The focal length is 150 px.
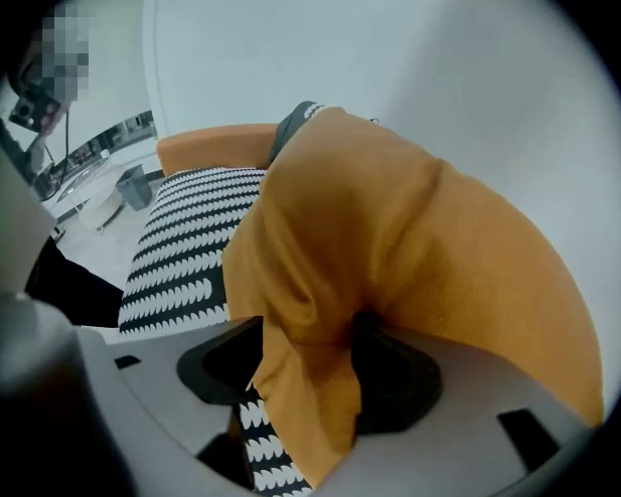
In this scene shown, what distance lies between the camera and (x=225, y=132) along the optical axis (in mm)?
463

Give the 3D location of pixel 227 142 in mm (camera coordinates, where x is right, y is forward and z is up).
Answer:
(-326, 485, 423)

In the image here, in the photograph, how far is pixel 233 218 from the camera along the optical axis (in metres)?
0.351

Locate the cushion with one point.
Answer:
(387,224)

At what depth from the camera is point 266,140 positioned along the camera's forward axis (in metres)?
0.534

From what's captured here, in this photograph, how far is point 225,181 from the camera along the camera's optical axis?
0.461 meters

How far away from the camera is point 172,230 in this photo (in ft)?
0.953

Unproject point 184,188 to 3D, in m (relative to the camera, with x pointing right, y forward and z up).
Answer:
(-0.436, 0.416, 0.208)

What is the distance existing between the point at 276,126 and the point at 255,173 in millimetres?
234

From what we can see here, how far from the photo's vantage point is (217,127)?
17.96 inches

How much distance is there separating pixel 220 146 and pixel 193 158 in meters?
0.125

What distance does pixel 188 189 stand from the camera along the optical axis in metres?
0.412

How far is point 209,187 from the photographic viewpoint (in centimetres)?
42.8

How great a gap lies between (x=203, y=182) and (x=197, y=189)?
4.9cm
